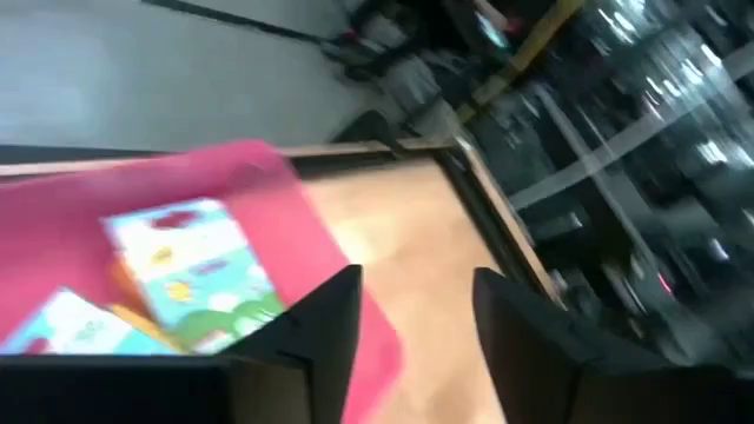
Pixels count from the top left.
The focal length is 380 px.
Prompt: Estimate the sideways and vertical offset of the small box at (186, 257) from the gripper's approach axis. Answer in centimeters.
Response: Left: 12.6 cm / down: 4.5 cm.

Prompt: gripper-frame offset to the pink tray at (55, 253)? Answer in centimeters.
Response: Left: 18.8 cm / down: 3.5 cm / forward: 9.0 cm.

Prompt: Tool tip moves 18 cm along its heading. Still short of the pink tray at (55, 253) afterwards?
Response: No.

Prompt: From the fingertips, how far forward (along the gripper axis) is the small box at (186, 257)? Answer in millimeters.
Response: 107 mm.

